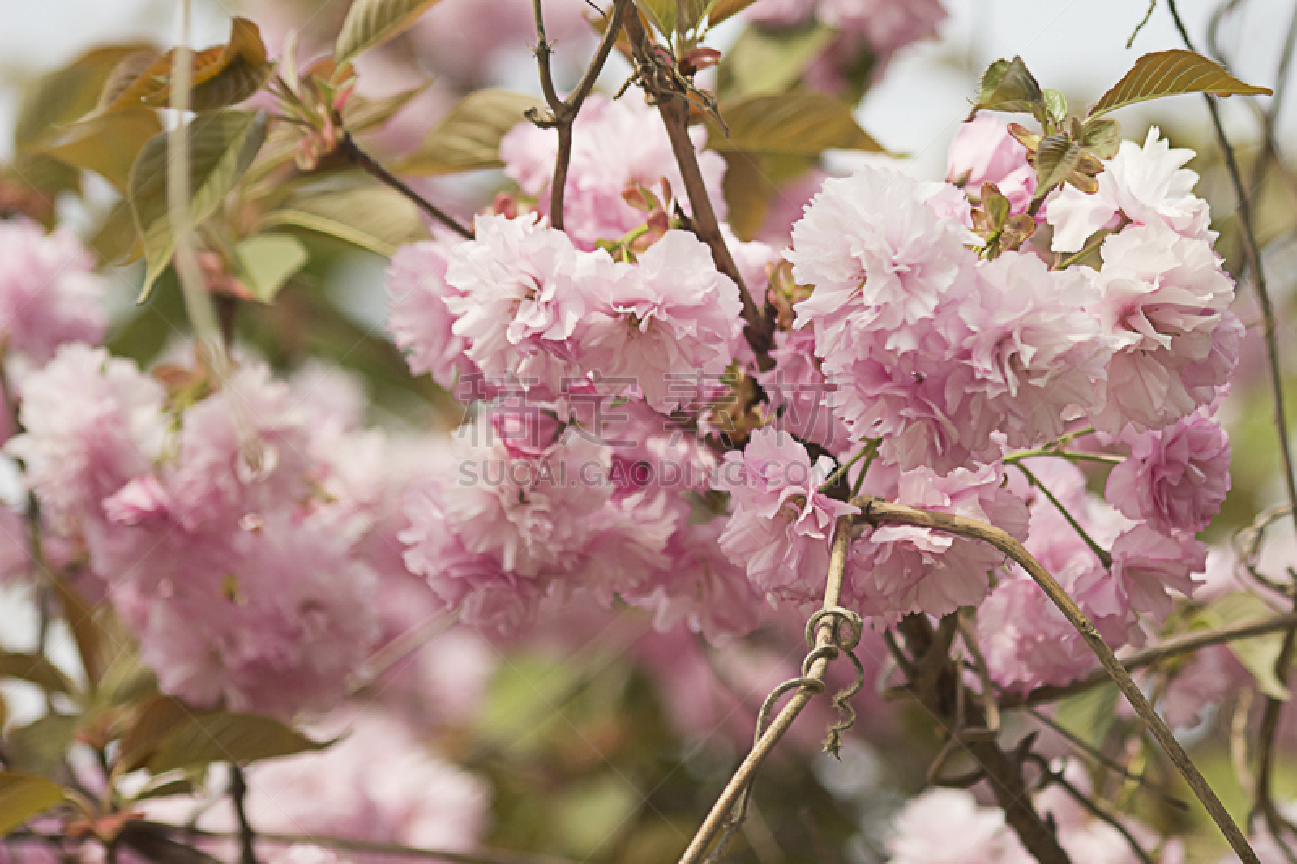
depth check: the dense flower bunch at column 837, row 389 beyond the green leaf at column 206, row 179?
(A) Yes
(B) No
B
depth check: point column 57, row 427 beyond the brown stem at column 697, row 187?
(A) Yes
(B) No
A
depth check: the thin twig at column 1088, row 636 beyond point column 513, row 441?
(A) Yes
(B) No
B
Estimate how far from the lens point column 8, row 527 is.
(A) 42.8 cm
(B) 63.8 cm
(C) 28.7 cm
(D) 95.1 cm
B
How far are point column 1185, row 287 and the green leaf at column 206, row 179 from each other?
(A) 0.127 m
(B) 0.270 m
B
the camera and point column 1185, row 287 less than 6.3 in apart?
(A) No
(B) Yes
A
